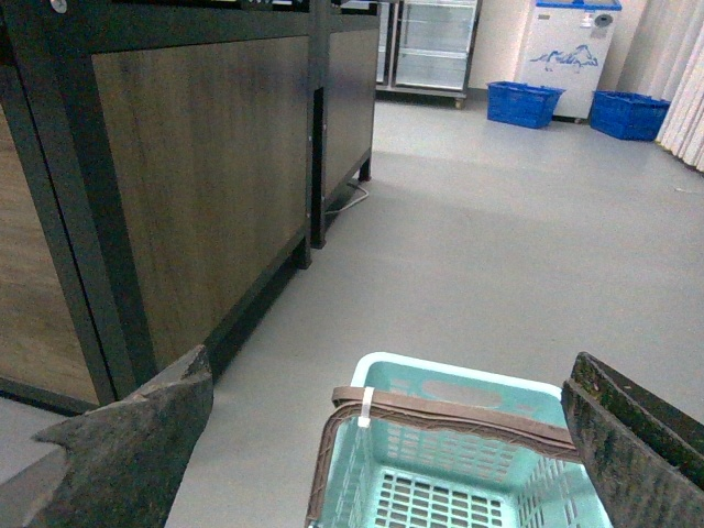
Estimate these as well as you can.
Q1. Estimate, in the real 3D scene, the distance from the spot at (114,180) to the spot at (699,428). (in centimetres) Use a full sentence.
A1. Measured point to point, the spot at (114,180) and the spot at (699,428) are 50.5 centimeters apart.

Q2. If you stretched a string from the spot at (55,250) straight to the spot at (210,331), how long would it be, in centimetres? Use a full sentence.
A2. The distance separating the spot at (55,250) and the spot at (210,331) is roughly 28.1 centimeters.

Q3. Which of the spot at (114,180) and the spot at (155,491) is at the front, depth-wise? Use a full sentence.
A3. Between the spot at (114,180) and the spot at (155,491), the one more in the foreground is the spot at (155,491).

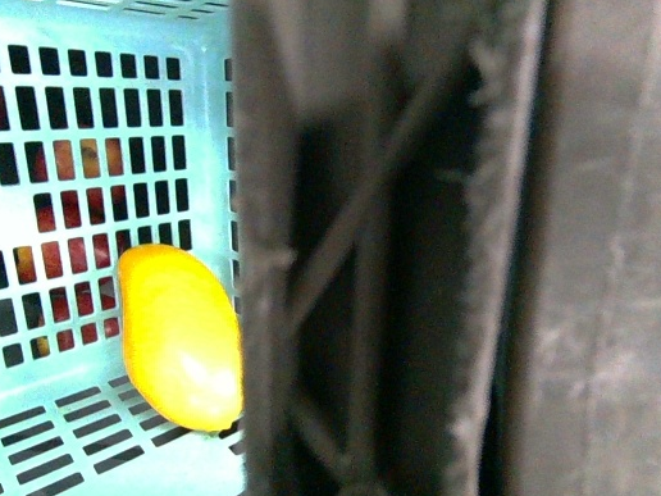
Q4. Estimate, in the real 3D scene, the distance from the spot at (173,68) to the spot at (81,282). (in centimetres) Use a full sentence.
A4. Measured point to point, the spot at (173,68) and the spot at (81,282) are 13.7 centimeters apart.

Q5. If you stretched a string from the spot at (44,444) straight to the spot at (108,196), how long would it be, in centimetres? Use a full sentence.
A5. The distance separating the spot at (44,444) and the spot at (108,196) is roughly 14.0 centimeters.

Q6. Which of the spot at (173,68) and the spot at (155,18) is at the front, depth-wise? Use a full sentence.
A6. Between the spot at (173,68) and the spot at (155,18), the one more in the foreground is the spot at (155,18).

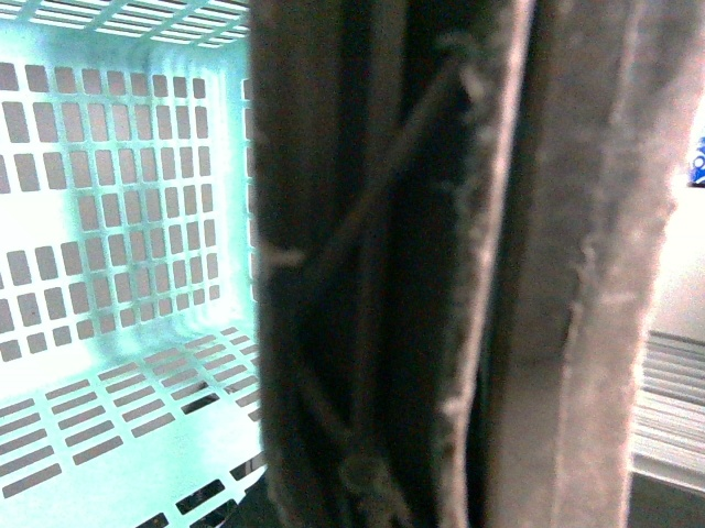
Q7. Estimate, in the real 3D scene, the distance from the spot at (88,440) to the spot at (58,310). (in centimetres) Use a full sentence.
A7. Measured point to point, the spot at (88,440) and the spot at (58,310) are 8.3 centimeters apart.

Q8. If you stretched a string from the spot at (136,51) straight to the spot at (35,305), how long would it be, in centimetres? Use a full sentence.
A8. The distance separating the spot at (136,51) and the spot at (35,305) is roughly 16.5 centimeters.

